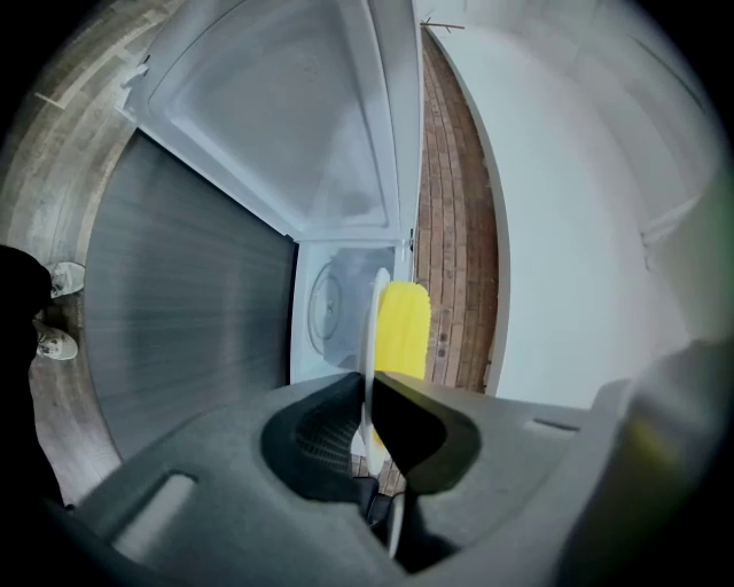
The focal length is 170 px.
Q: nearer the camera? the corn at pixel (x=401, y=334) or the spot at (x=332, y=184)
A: the corn at pixel (x=401, y=334)
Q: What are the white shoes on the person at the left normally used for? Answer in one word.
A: Walking
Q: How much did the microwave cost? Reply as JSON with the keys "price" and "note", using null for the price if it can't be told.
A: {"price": null, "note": "The photo does not show what the microwave cost."}
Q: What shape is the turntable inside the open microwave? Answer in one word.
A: Round
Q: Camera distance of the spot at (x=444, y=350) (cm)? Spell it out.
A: seventy-two centimetres
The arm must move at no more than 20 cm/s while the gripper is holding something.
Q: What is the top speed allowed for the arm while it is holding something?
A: The arm may move at up to 20 cm/s while holding something.
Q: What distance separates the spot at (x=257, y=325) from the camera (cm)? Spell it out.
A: twenty-seven centimetres
